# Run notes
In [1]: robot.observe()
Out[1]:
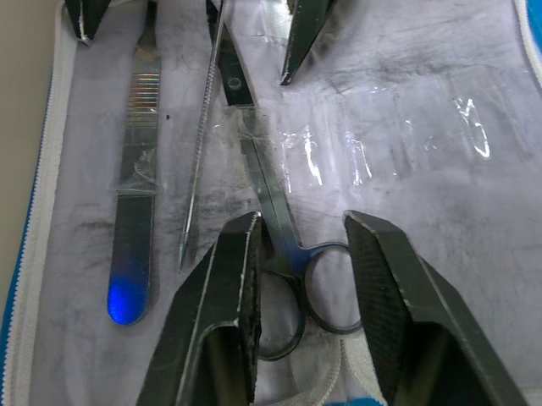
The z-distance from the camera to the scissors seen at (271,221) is 10.4 cm.
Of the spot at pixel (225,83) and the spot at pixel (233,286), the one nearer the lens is the spot at pixel (233,286).
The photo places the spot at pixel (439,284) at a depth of 6.5 cm.
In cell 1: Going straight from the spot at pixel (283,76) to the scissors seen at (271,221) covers 5.3 cm.
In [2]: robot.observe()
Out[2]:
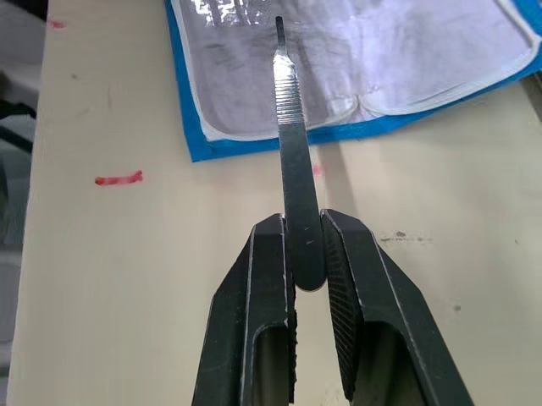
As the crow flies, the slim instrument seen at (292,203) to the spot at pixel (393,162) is 9.5 cm.
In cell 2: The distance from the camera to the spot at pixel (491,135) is 18.4 cm.
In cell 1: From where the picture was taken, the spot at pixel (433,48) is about 12.2 cm away.
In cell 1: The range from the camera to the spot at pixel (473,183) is 10.4 cm.
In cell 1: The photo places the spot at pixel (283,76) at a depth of 11.9 cm.
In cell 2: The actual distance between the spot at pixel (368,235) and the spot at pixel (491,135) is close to 15.5 cm.
